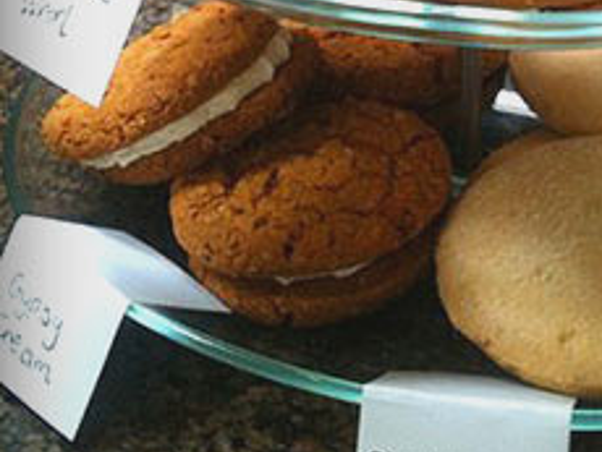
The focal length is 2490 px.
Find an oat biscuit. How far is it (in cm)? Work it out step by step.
Pixel: (318, 212)
Opposite edges: (189, 262), (448, 160)
Apparent size = √((448 - 189)² + (262 - 160)²) = 278 px
True size ≈ 6.4 cm
Distance = focal length × true size / apparent size = 2490 × 6.4 / 278 = 57.3 cm
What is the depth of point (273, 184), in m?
0.58
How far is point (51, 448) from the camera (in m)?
0.57
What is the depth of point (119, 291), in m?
0.57
